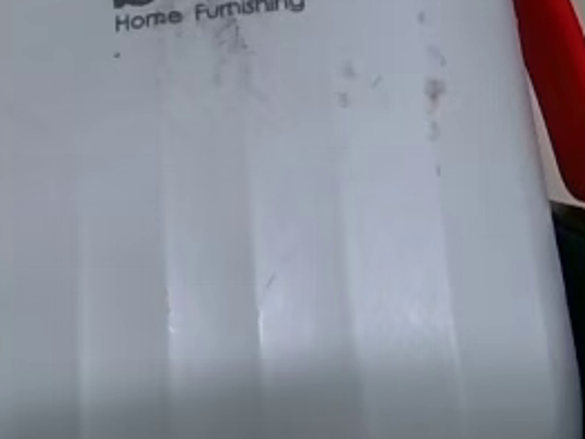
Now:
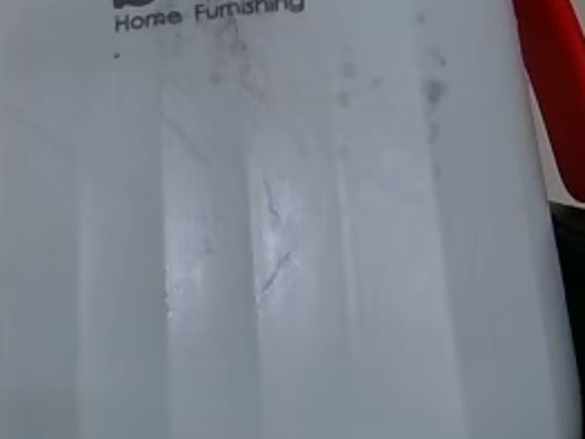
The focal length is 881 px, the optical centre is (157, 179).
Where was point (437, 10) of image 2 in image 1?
moved
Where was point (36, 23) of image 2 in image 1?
moved
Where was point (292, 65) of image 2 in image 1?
moved
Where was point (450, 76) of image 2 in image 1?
moved
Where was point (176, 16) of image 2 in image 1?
moved
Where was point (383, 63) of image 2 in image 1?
moved
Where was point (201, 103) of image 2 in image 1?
moved
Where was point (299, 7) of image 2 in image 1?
moved
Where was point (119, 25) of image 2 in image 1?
moved
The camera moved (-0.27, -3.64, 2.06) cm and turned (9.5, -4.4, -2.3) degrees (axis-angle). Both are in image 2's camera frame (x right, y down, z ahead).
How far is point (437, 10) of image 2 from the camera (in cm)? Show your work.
Same point in image 1: it moved, so can't triangulate
Depth by eye ~ 8.3 cm
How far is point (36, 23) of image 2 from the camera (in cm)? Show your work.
Same point in image 1: it moved, so can't triangulate
Depth by eye ~ 9.1 cm
